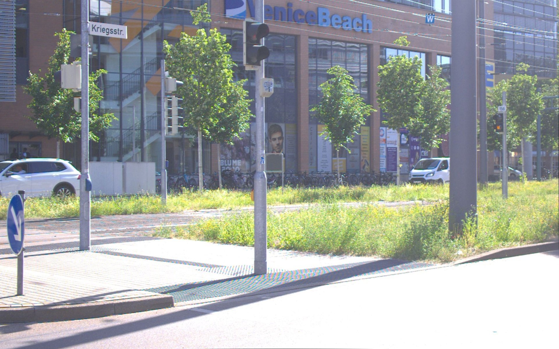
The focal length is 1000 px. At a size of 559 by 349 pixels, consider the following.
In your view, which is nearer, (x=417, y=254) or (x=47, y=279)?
(x=47, y=279)

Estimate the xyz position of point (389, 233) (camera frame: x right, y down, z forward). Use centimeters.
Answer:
(172, 96, 1532)

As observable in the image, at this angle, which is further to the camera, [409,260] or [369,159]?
[369,159]

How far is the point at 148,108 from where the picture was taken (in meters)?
59.4

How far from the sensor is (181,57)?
35.0 meters

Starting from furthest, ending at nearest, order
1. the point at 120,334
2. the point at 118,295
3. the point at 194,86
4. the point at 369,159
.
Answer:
the point at 369,159
the point at 194,86
the point at 118,295
the point at 120,334

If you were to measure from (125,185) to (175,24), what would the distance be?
2876 cm

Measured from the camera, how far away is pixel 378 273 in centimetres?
1290

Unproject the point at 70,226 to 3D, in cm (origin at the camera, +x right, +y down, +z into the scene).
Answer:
(-454, 121, 2187)

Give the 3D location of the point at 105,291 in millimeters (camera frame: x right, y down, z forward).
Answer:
(-1772, 1232, 10247)

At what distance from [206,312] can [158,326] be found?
2.86ft

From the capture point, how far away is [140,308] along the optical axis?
9573 mm

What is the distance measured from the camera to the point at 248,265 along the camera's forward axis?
13.4m

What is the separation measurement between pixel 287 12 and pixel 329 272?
184ft

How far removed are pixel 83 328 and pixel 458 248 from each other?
7.58 metres

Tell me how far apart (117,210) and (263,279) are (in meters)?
16.4

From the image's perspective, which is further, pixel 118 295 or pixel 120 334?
pixel 118 295

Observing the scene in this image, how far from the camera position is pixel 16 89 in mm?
50292

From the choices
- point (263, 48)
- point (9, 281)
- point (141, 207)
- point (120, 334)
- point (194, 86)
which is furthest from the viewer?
point (194, 86)

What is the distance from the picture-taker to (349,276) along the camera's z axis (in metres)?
12.5

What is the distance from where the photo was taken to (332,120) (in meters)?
58.2

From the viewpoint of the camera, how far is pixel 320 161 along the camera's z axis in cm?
7020

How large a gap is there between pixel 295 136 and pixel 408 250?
5398 cm
